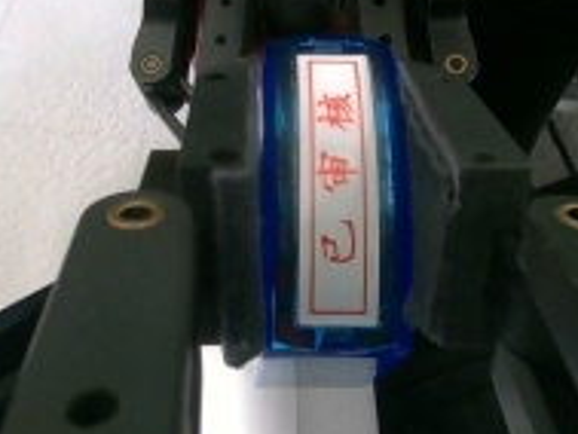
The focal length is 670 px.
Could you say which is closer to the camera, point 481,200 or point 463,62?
point 481,200

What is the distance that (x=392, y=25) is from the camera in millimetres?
155

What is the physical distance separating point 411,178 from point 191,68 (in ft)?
0.29

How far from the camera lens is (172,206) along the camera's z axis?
8.0 cm

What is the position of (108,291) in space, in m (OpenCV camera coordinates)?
(-0.018, 0.007, 0.066)

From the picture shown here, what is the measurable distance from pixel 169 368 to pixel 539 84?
16.18 inches

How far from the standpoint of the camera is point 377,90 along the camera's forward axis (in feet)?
0.31

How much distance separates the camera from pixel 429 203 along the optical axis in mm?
88

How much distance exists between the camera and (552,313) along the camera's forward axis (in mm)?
73

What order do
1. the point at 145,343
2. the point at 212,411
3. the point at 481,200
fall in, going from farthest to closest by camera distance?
the point at 212,411, the point at 481,200, the point at 145,343

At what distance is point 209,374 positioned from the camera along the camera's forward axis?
263 mm

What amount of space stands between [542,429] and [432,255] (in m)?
0.02

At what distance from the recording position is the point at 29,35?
0.37 metres

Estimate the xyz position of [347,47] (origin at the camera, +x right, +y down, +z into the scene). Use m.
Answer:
(0.009, -0.026, 0.099)

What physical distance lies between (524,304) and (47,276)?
0.23m

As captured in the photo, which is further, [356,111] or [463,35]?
[463,35]

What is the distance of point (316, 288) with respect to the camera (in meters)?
0.09

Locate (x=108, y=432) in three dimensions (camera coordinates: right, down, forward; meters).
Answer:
(-0.014, 0.016, 0.051)

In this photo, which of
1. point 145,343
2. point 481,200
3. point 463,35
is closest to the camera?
point 145,343

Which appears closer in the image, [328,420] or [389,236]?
[389,236]

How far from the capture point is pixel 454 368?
0.28m

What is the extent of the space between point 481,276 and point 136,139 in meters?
0.27

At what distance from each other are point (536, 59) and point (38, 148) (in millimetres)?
291
